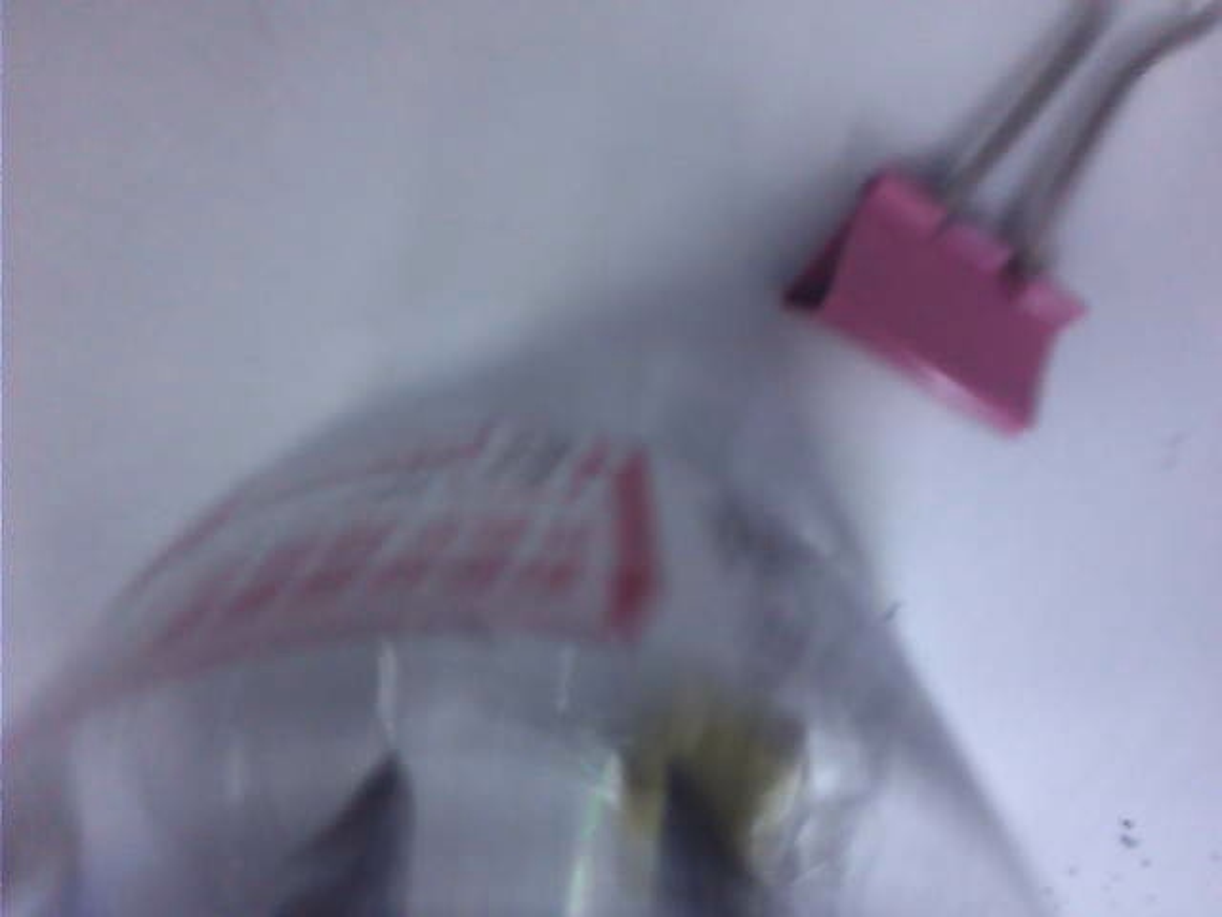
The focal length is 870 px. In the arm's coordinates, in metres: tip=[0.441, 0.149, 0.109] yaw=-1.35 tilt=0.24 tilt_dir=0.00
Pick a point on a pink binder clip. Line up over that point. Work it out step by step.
Pink binder clip: at (951, 300)
Going straight down, the gripper lands at: (547, 704)
Error right in the picture ≈ 0.041 m
Error up in the picture ≈ 0.053 m
Picture right, in the arm's axes = (cos(yaw), sin(yaw)) = (cos(-1.35), sin(-1.35)) = (0.219, -0.976)
Picture up, in the arm's axes = (-sin(yaw), cos(yaw)) = (0.976, 0.219)
Move = error right * picture right + error up * picture up = 0.041 * (0.219, -0.976) + 0.053 * (0.976, 0.219) = (0.061, -0.028) m
Target = tip + move = (0.441, 0.149) + (0.061, -0.028) = (0.502, 0.121) m
Length of the move = sqrt(0.061^2 + (-0.028)^2) = 0.067 m
Lined up before moving (within 0.02 m)? 0.067 >= 0.02, so no
